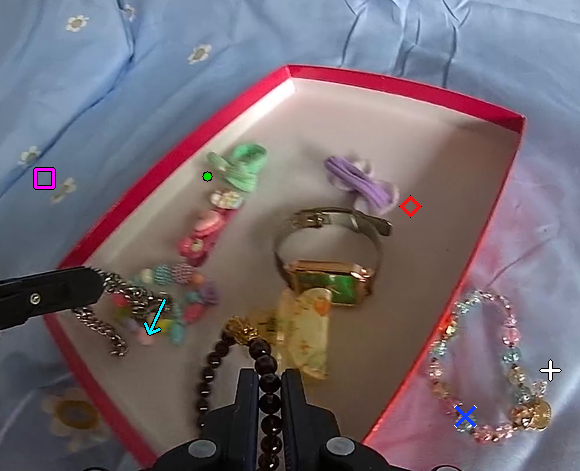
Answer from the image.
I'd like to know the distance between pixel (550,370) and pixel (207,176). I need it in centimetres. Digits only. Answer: 25.2
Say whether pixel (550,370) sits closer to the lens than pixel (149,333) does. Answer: yes
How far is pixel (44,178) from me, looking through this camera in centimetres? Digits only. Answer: 43.8
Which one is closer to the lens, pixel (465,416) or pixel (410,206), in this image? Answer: pixel (465,416)
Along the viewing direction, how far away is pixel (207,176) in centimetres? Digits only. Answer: 26.3
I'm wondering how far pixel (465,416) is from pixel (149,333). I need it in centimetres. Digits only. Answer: 16.4
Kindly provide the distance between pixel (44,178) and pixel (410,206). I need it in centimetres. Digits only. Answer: 50.5
